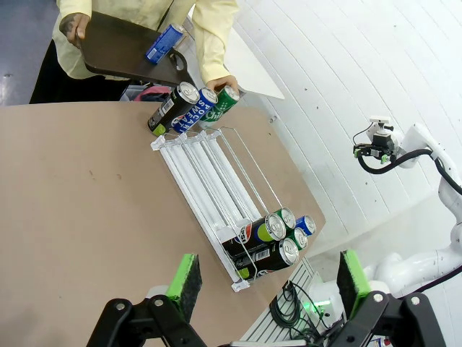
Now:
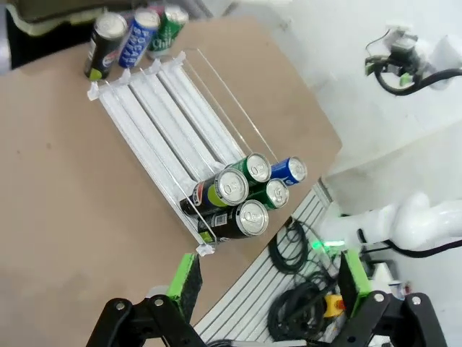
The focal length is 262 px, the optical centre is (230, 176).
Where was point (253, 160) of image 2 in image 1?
[284, 212]
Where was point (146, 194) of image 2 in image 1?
[194, 234]
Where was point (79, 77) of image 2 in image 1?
[144, 129]
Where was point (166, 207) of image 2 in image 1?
[209, 248]
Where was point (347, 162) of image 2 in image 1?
[319, 246]
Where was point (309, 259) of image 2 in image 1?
[300, 317]
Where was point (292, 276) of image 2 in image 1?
[288, 330]
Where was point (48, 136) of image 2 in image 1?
[119, 168]
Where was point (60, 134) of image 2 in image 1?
[128, 169]
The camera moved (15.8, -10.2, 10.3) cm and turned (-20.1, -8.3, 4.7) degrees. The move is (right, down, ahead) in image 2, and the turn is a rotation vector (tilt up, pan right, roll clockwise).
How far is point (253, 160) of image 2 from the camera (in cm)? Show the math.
In image 1: (284, 212)
Lens distortion: small
Without the rotation = (284, 212) rotated by (20.1, 8.3, -4.7) degrees = (326, 112)
Shift in x = 326 − 253 = 73 px
Pixels from centre = 326 − 230 = 96 px
Depth = (focal length × move right − pixels from centre × move ahead) ÷ shift = (262 × 15.8 − 96 × 10.3) ÷ 73 = (4139.6 − 988.8) ÷ 73 = 3150.8 ÷ 73 = 43.2 cm
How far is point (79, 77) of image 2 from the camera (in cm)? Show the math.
In image 1: (144, 129)
Lens distortion: too large to triangulate
Depth ≈ 42.7 cm
